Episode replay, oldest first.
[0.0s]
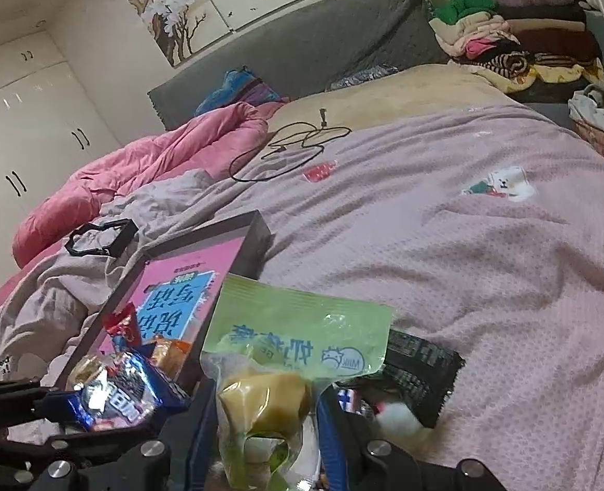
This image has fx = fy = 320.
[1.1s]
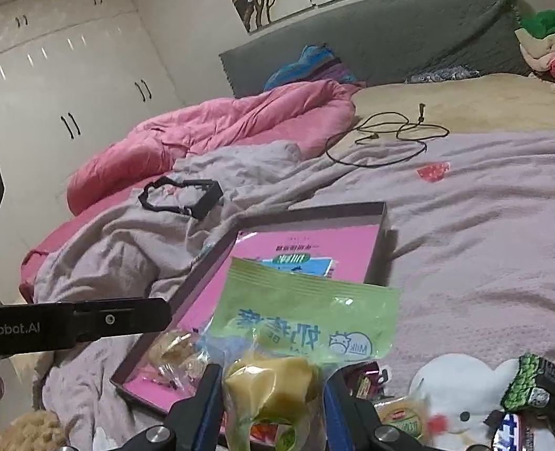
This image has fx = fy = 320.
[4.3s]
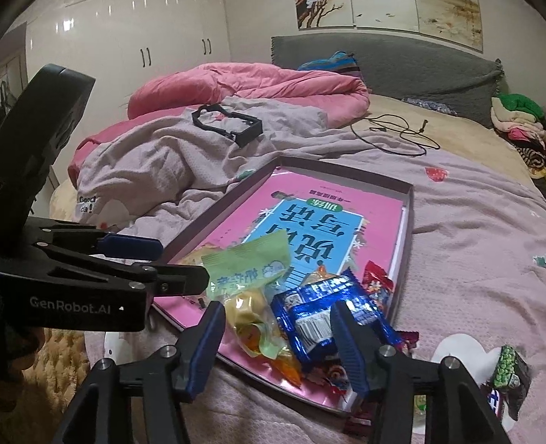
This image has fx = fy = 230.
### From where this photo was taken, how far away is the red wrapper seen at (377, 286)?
roughly 16.6 centimeters

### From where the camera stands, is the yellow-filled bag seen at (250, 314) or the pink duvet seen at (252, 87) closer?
the yellow-filled bag

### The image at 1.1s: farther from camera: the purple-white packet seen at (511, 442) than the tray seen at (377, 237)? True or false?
false

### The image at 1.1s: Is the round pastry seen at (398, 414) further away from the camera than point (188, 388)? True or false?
false

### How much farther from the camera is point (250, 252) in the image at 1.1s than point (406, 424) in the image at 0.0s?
28.7 centimeters

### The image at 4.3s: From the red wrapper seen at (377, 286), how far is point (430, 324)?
roughly 7.0 centimeters

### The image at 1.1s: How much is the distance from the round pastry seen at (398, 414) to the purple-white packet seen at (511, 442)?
roughly 7.7 centimeters

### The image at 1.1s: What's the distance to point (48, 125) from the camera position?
roughly 188.9 centimeters

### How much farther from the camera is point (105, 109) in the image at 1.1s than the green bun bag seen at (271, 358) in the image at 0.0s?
217.9 centimeters

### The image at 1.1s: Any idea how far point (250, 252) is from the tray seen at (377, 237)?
roughly 18.6 centimeters

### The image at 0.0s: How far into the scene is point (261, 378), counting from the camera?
roughly 10.2 centimeters

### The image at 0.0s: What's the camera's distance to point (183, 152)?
roughly 96.3 centimeters

